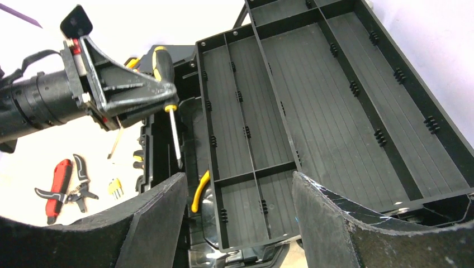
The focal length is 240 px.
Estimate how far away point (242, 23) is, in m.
0.44
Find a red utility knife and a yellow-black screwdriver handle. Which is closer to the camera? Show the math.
Red utility knife: pixel (63, 170), depth ≈ 60.5 cm
Yellow-black screwdriver handle: pixel (162, 61), depth ≈ 30.3 cm
Depths: 30.3 < 60.5
Closer to the camera: yellow-black screwdriver handle
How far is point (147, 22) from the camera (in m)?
0.67
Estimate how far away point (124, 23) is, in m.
0.66
